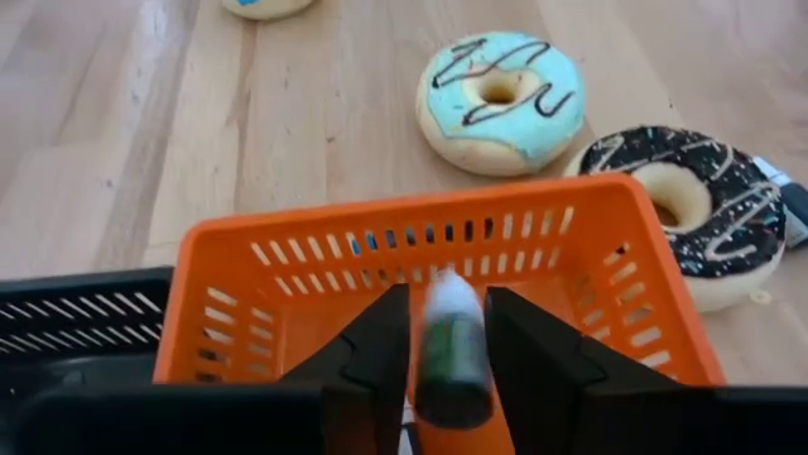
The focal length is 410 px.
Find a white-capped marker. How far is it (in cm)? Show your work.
Position in the image: (453, 348)
Edges: (421, 348), (486, 348)
Size in pixels = 486 - 421 = 65 px
Real size ~ 1.5 cm
Distance = focal length * real size / size in pixels = 410 * 1.5 / 65 = 9.5 cm
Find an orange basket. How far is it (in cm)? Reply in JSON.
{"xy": [317, 254], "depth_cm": 15.0}
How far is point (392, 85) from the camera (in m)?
0.239
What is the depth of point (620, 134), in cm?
17.2
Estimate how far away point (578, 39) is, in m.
0.242
